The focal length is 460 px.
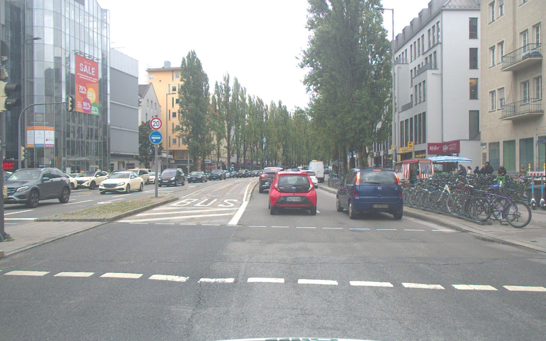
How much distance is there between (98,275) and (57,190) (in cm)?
1649

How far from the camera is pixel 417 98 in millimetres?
56870

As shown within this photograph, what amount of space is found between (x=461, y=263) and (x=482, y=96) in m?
40.9

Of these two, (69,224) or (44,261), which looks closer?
(44,261)

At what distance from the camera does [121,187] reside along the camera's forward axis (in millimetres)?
30593

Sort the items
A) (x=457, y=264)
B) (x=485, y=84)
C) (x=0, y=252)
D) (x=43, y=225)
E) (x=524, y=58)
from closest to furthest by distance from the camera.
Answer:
(x=457, y=264) → (x=0, y=252) → (x=43, y=225) → (x=524, y=58) → (x=485, y=84)

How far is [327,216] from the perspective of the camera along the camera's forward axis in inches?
608

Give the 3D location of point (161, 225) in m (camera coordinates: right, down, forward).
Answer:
(-3.17, 1.51, 12.54)

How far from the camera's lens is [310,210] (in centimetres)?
1570

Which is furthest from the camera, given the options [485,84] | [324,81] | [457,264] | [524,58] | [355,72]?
[324,81]

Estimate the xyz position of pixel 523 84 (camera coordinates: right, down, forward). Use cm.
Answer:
(2035, -655, 3798)

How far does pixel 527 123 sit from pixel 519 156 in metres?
2.72

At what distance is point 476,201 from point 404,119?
172 ft

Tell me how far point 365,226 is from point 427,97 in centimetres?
4483

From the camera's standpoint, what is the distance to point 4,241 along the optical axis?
9.37m

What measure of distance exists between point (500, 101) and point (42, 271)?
42047 millimetres

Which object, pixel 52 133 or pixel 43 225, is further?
pixel 52 133

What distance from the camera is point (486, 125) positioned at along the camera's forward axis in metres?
43.3

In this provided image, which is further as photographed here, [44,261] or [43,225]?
[43,225]

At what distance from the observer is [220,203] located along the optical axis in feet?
68.5

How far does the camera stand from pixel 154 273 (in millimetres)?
6892

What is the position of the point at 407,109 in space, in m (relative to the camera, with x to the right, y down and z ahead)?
(17.57, -7.45, 61.80)

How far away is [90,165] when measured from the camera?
59.7 m
